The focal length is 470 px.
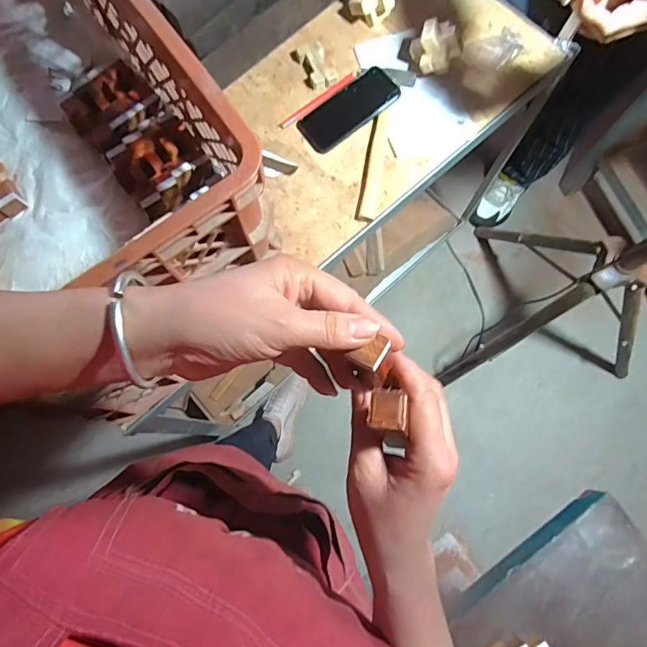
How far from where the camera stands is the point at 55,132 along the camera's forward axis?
540 mm

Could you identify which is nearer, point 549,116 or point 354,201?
point 354,201

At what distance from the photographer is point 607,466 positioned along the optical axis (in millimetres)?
1381

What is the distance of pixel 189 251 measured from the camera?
40.5 cm

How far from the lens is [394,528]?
31.4 cm

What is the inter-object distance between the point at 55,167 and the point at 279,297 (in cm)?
41.6

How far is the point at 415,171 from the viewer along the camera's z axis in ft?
2.45

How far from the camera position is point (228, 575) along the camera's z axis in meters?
0.26

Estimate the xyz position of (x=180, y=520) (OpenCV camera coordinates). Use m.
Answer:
(-0.085, 0.116, 0.278)

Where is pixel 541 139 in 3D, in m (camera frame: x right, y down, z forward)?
(0.594, -0.503, 1.278)

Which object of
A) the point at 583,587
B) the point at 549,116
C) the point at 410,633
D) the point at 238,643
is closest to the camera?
the point at 238,643

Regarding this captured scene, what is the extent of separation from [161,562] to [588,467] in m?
1.46

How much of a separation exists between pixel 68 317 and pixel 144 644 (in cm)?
16.4

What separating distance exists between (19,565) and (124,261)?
7.79 inches

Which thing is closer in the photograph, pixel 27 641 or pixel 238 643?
pixel 27 641

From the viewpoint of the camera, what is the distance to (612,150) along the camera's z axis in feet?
4.50

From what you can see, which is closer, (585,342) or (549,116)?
(549,116)

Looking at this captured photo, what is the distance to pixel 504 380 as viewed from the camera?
1446 millimetres

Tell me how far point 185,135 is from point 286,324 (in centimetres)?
34.3

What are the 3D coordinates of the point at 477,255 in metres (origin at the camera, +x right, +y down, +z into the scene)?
(0.503, -0.223, 1.539)

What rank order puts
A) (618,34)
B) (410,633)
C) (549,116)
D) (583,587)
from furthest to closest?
1. (549,116)
2. (583,587)
3. (618,34)
4. (410,633)

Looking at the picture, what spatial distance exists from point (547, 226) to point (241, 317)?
1474mm

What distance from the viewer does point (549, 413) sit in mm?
1422
